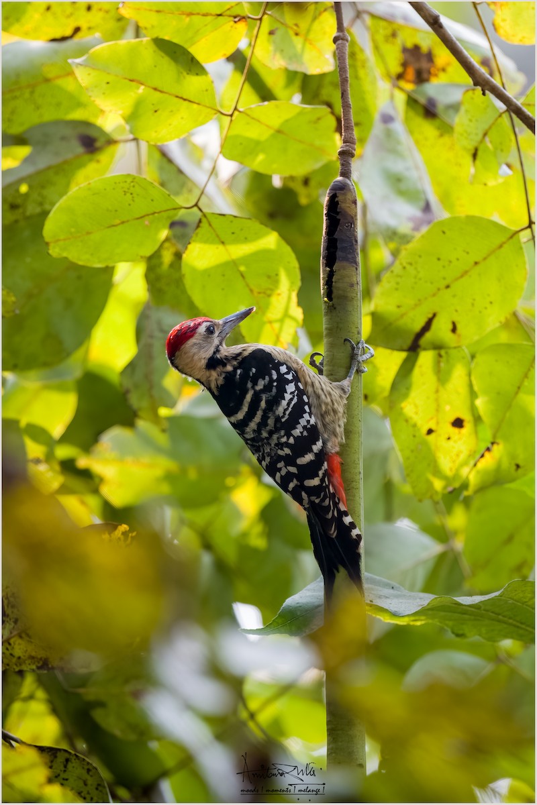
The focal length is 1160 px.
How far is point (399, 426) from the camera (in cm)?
64.8
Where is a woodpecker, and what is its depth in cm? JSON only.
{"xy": [282, 426], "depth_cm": 64.8}
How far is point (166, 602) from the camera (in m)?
0.557
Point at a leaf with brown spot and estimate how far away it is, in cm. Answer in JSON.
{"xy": [449, 285], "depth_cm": 63.0}
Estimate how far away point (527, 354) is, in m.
0.651
